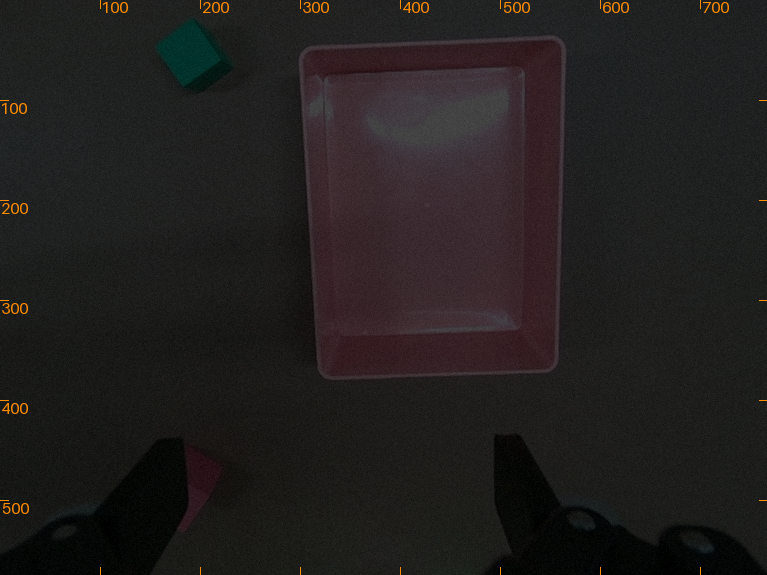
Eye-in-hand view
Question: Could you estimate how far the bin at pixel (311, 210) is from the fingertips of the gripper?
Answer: 35.2cm

